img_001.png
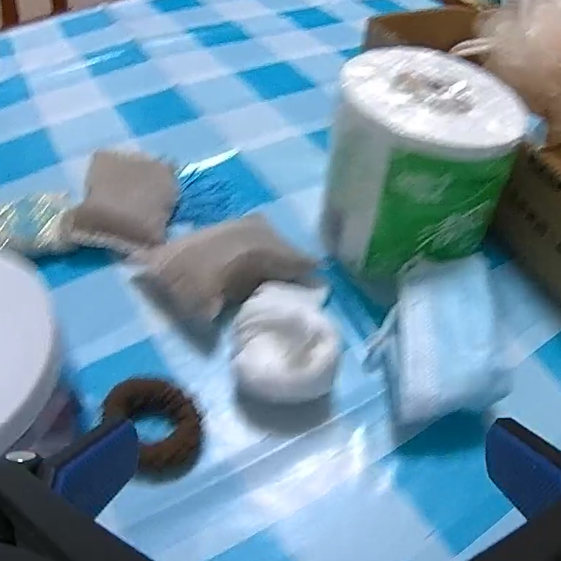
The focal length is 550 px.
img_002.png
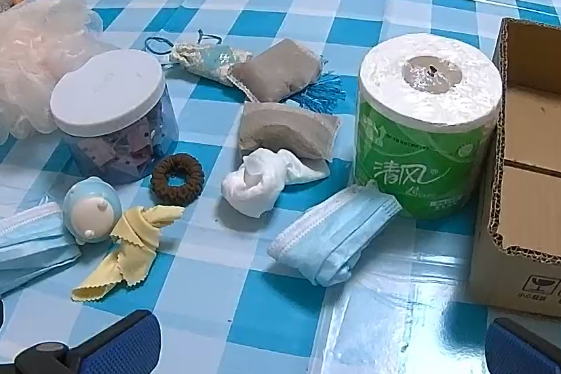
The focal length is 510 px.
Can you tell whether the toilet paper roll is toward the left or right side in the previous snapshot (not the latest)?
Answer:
Right.
